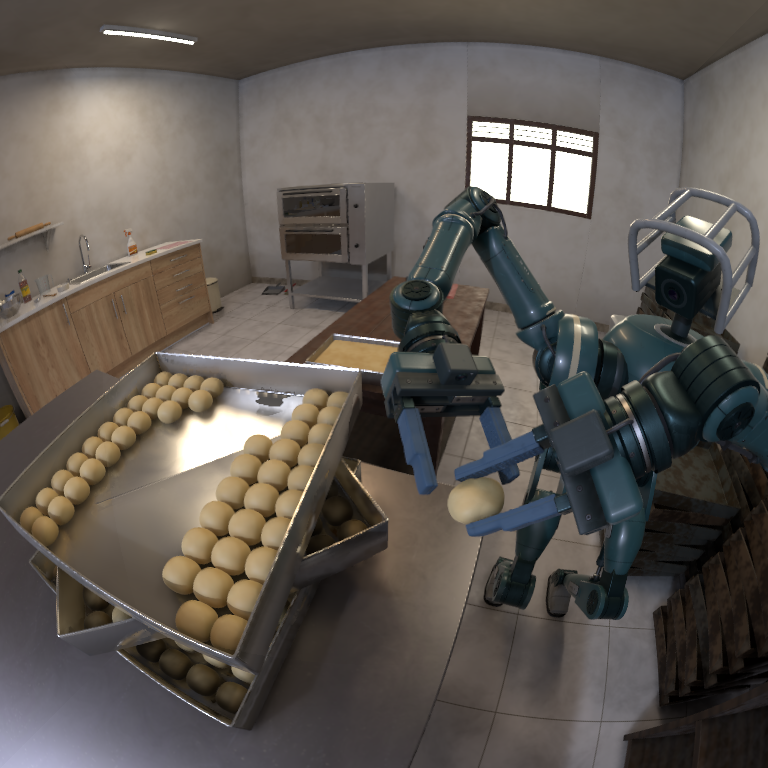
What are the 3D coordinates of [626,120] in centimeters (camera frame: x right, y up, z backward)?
(228.1, 247.9, -215.9)

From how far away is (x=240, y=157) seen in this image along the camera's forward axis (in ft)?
12.235

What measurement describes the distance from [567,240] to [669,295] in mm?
3209

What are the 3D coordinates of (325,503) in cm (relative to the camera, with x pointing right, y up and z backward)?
(-7.8, -15.9, -45.4)

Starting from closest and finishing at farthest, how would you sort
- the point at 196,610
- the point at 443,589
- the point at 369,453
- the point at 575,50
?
the point at 196,610
the point at 443,589
the point at 369,453
the point at 575,50

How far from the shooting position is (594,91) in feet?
6.998

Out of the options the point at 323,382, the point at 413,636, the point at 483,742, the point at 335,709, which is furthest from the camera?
the point at 483,742

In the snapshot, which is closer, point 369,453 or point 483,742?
point 483,742

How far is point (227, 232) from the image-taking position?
3.968 m

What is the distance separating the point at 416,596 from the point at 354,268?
400.7 cm

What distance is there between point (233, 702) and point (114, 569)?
20.4 centimetres

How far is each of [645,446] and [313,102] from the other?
444.2 cm

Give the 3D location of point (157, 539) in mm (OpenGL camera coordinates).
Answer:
(-271, -186, -340)

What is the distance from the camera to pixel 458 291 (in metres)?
1.928

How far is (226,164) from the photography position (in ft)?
11.682

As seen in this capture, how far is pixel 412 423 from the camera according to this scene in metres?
0.304

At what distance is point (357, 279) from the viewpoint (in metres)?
3.992

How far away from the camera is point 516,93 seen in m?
2.443

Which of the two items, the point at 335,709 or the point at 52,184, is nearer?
the point at 335,709

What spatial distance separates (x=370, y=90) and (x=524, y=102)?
1.580m

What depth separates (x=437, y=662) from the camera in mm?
342

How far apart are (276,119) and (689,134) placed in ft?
14.579

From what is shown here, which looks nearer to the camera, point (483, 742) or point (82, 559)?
point (82, 559)
